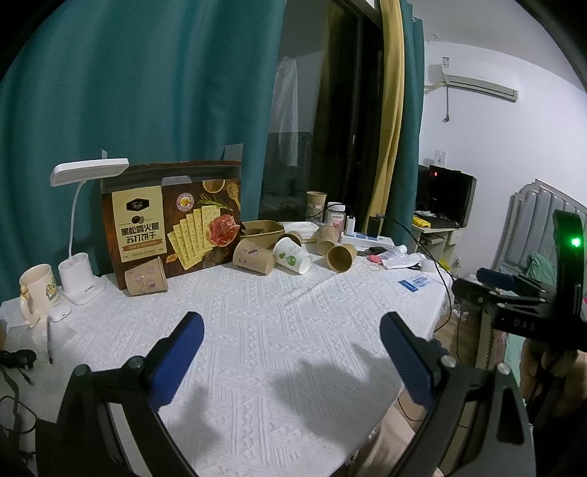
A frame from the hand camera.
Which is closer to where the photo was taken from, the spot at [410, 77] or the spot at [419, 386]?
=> The spot at [419, 386].
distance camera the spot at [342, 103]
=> About 45.8 inches.
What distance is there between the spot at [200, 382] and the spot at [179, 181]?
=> About 15.4 inches.
